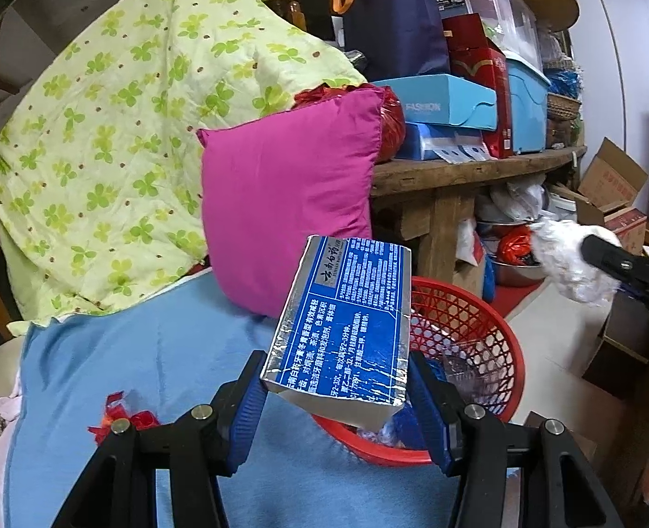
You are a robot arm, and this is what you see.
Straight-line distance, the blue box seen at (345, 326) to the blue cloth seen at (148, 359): 535 mm.
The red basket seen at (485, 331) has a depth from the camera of 301 mm.
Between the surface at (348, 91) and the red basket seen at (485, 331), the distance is 457 mm.
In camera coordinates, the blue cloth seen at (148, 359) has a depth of 476 mm.
